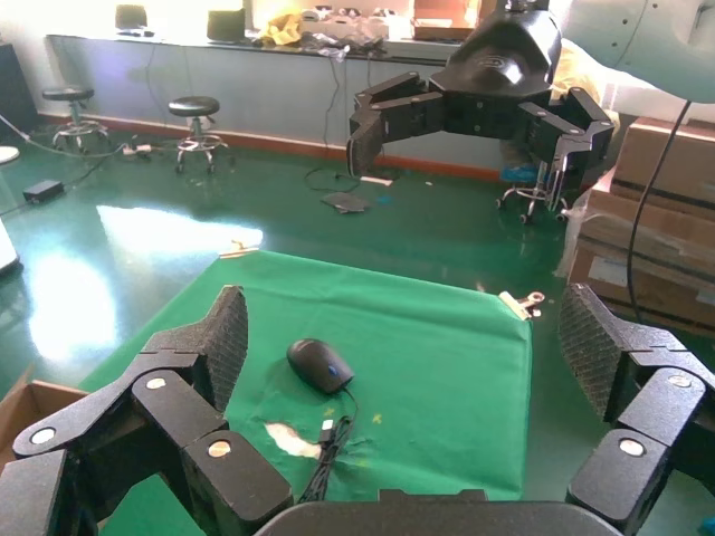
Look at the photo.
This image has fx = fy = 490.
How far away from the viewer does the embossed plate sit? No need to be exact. no embossed plate in this image
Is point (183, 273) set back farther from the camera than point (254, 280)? yes
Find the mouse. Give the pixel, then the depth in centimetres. (320, 364), 66 cm
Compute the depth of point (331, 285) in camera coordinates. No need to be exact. around 86 cm
